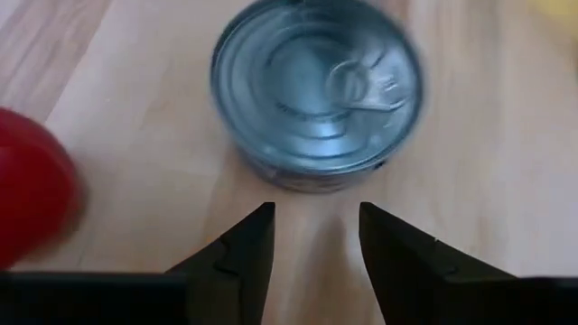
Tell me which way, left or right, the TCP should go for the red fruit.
left

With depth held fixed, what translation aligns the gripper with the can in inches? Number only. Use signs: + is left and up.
(0.0, 1.7)

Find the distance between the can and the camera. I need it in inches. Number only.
4.4

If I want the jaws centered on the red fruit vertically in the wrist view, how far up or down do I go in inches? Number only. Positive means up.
0.7

